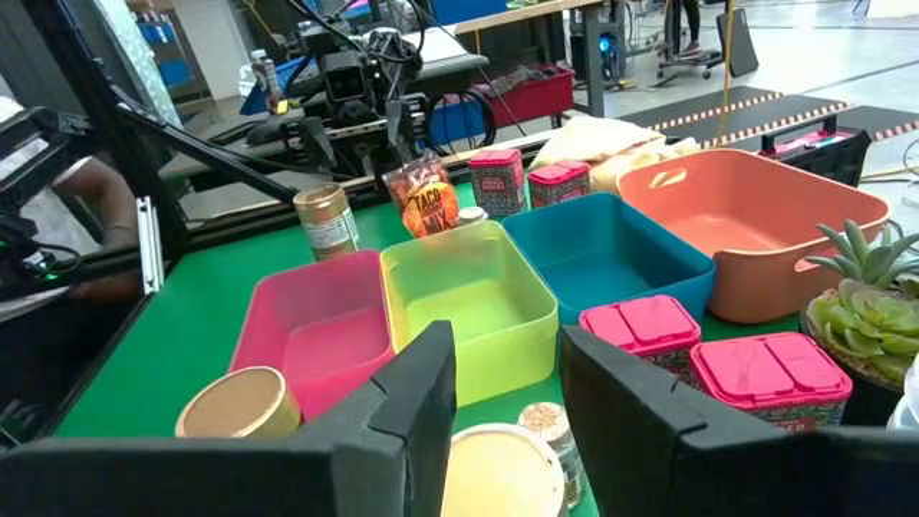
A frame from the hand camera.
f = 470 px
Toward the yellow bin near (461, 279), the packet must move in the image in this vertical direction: down.
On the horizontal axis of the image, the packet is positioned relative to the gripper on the left.
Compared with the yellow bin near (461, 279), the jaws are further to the right in the image.
